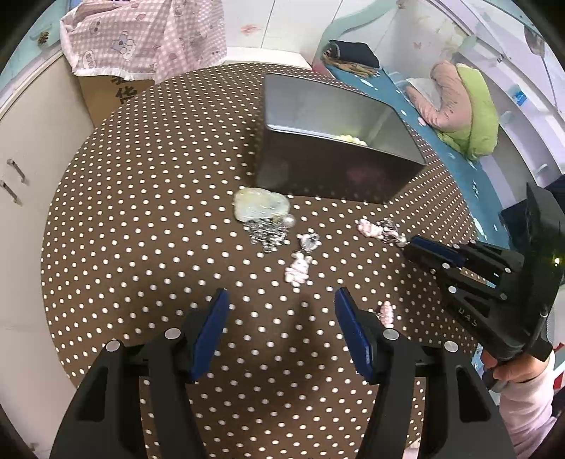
distance camera the crystal charm at pixel 311,242
a: 16.7 centimetres
b: 8.9 centimetres
Answer:
a: 16.7 centimetres
I'm trying to tell which is farther from the camera, the surface at 418,164 or the surface at 351,413.
a: the surface at 418,164
b: the surface at 351,413
Answer:
a: the surface at 418,164
I want the one farther from the camera, the surface at 267,117 or the small pink bear charm at pixel 298,270.
a: the surface at 267,117
b: the small pink bear charm at pixel 298,270
Answer:
b: the small pink bear charm at pixel 298,270
i need the depth for the pale jade pendant at pixel 260,205
a: 96.8 centimetres
b: 30.2 centimetres
c: 54.1 centimetres
d: 16.9 centimetres
Answer:
d: 16.9 centimetres
Depth to the surface at 231,288, please.
a: 8.3 centimetres
b: 14.7 centimetres
Answer:
b: 14.7 centimetres
What depth does the camera see the surface at 215,301 at?
a: 16.0 centimetres
b: 5.8 centimetres
c: 9.6 centimetres
d: 26.6 centimetres
Answer:
c: 9.6 centimetres
Estimate depth: the surface at 129,213.
a: 8.1 centimetres
b: 4.4 centimetres
c: 14.9 centimetres
Answer:
c: 14.9 centimetres
